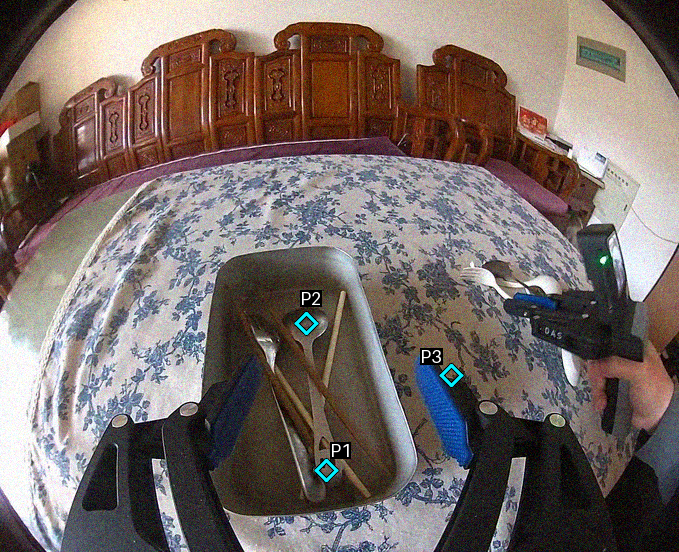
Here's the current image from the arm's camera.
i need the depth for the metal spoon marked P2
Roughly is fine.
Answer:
approximately 24 cm
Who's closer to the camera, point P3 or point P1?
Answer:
point P1
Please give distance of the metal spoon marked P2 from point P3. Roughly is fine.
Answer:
approximately 14 cm
